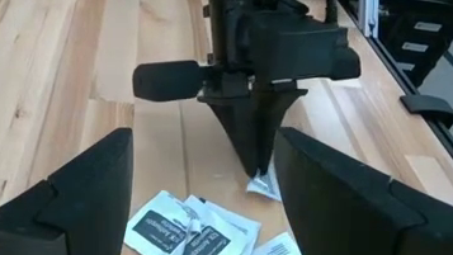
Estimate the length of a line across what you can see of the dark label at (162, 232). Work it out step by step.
Physical size ≈ 3.1 cm
Edge pixels: (142, 218), (178, 243)
Size in pixels = √((178 - 142)² + (243 - 218)²) = 44 px
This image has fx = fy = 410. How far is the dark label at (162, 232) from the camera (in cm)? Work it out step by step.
Distance from the camera = focal length × physical size / size in pixels = 410 × 3.1 / 44 = 28.9 cm
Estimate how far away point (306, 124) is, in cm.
40.9
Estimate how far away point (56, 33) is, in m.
0.461
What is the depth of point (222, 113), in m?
0.331
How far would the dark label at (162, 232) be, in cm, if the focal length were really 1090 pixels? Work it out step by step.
Distance from the camera = focal length × physical size / size in pixels = 1090 × 3.1 / 44 = 76.8 cm
